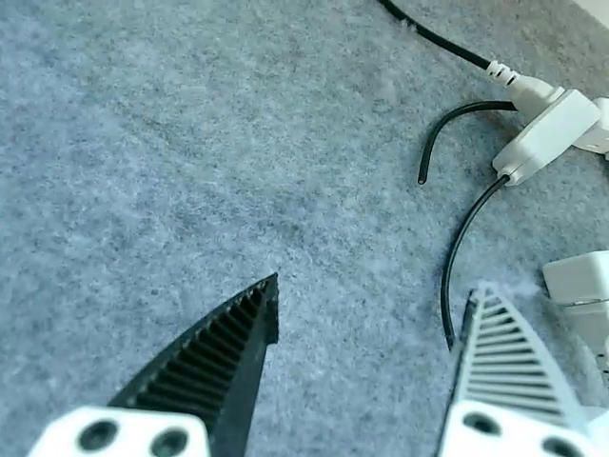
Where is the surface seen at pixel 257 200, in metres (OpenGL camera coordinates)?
(-0.019, 0.012, -0.173)

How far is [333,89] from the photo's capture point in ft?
0.680

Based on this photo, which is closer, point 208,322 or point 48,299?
point 208,322

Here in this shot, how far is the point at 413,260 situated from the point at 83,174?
0.135 m

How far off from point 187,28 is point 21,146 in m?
0.086

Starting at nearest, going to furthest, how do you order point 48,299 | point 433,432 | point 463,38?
point 48,299, point 433,432, point 463,38

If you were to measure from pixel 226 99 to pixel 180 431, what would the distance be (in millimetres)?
144

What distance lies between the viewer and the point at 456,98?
23.5 centimetres

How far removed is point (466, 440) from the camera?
70 millimetres

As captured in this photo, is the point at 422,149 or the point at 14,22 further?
the point at 422,149

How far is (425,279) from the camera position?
188 millimetres

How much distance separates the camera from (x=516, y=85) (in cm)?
22.7

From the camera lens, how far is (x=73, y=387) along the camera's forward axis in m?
0.131

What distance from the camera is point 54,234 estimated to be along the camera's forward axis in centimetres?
14.4

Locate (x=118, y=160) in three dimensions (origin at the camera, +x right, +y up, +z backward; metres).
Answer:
(-0.069, 0.026, -0.160)

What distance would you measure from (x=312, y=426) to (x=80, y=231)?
0.104 metres

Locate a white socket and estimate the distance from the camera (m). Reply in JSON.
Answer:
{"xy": [557, 129], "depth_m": 0.204}

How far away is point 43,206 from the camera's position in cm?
14.6
